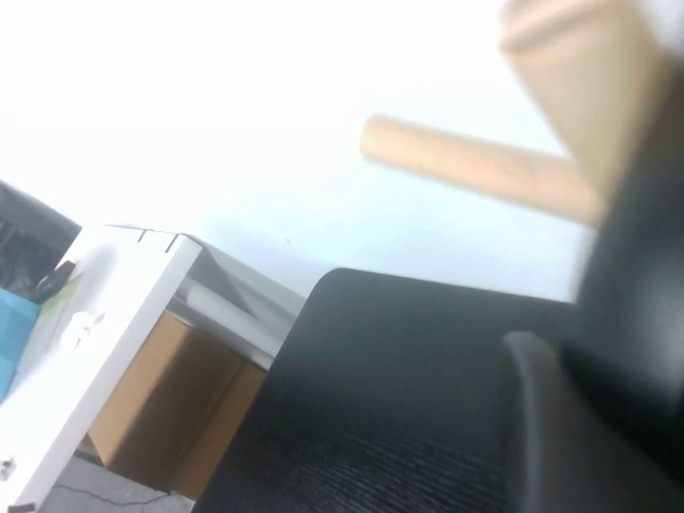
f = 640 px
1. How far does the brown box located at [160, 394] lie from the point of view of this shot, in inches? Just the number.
71.8
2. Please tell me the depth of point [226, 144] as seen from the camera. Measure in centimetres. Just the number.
67.6
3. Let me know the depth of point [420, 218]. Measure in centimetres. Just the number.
55.5
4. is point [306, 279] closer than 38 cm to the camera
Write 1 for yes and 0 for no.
0
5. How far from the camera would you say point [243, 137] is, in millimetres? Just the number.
632
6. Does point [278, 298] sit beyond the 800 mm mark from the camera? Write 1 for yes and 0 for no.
1
